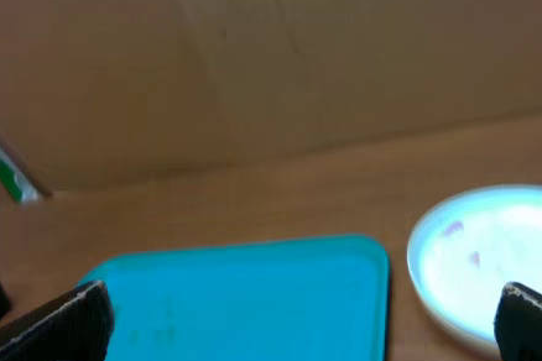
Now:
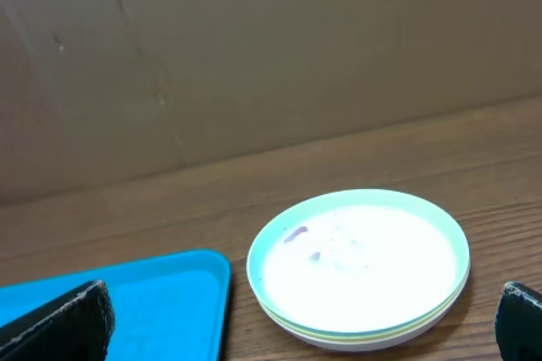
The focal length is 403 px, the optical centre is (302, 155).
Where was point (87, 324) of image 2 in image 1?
on the gripper
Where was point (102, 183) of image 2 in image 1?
[258, 159]
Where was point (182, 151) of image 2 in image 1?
[330, 132]
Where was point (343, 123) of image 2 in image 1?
[498, 106]
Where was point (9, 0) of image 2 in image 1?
[187, 2]
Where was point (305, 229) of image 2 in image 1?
[460, 225]
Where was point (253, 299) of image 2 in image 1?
[411, 291]
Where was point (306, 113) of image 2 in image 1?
[457, 96]
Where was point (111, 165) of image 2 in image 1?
[267, 143]
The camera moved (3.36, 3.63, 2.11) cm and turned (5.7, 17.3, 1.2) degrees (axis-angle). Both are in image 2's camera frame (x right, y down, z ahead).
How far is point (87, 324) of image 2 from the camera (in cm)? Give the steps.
Same point in image 1: it moves with the camera, so can't triangulate
Depth by eye ≈ 8.5 cm
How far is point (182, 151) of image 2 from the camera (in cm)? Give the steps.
Same point in image 1: (330, 132)
Lens distortion: small
With the camera's turn undone = (330, 132) rotated by (-5.7, -17.3, -1.2) degrees = (206, 173)
Disparity in x = 206 - 182 = 24 px
Pixels from centre = 206 - 302 = -96 px
Depth = (focal length · move right - pixels from centre · move ahead) / disparity = (403 · 3.36 - (-96) · 2.11) / 24 = (1354.08 - (-202.56)) / 24 = 1556.64 / 24 = 64.9 cm
